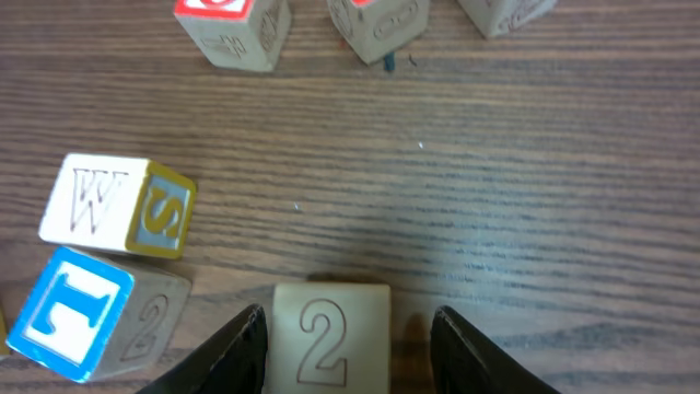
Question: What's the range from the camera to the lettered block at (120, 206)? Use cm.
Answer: 10.7 centimetres

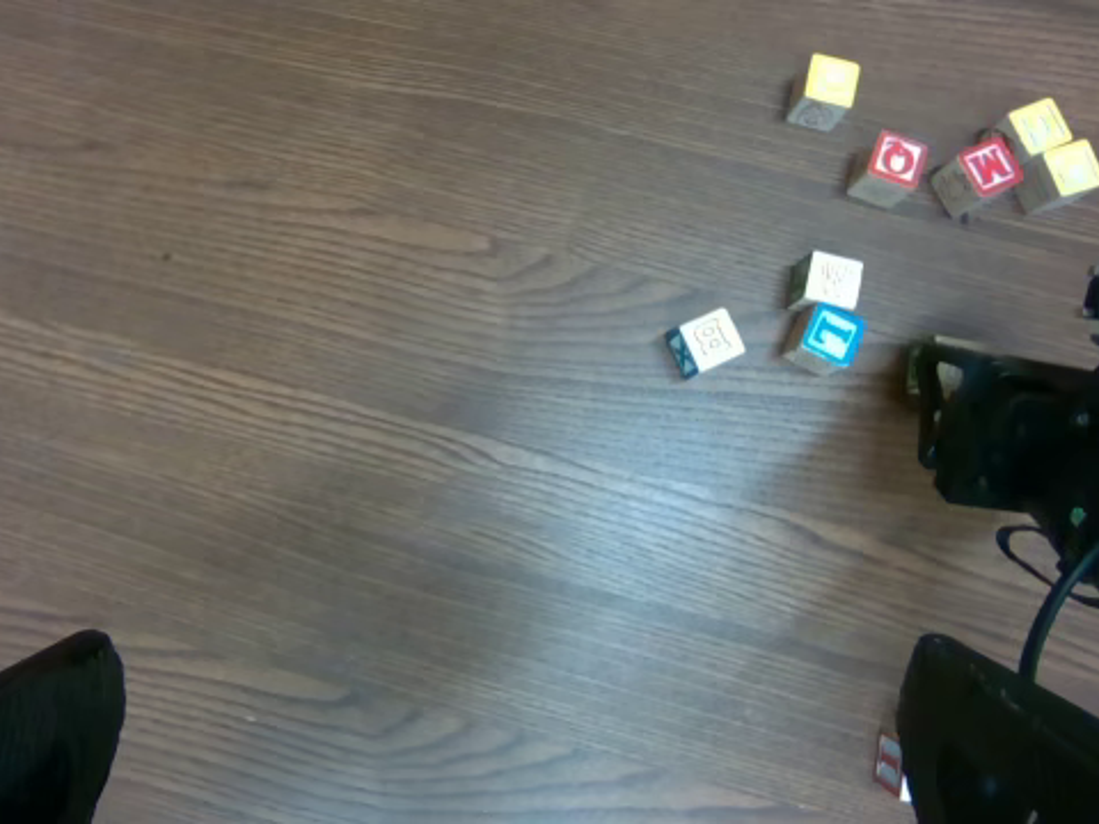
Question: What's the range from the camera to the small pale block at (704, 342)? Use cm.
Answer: 42.8 centimetres

